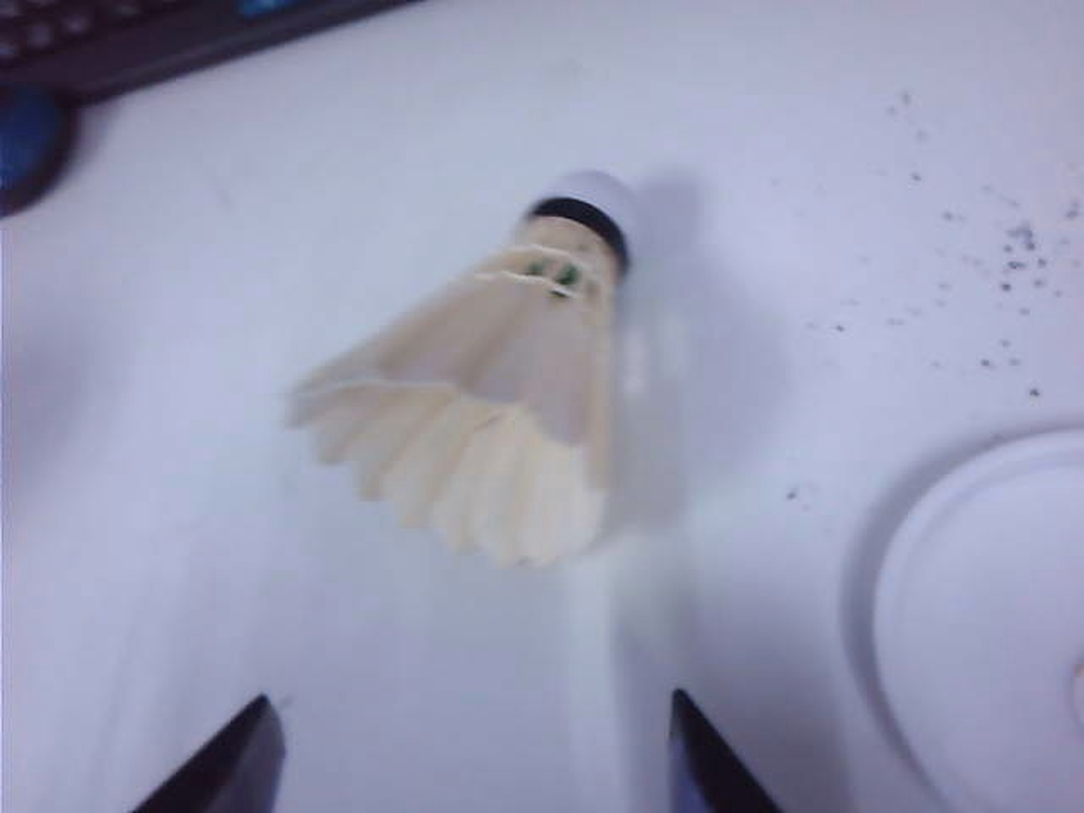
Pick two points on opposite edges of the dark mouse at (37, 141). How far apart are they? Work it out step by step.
Physical size ≈ 4.1 cm
Edge pixels: (37, 88), (37, 195)
Apparent size = 195 - 88 = 107 px
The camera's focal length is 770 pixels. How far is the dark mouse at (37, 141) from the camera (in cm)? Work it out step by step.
Distance from the camera = focal length × physical size / apparent size = 770 × 4.1 / 107 = 29.5 cm
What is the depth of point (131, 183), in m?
0.28
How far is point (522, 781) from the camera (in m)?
0.14
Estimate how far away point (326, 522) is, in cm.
18.3
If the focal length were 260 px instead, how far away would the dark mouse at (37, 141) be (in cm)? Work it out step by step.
Distance from the camera = focal length × physical size / apparent size = 260 × 4.1 / 107 = 10.0 cm
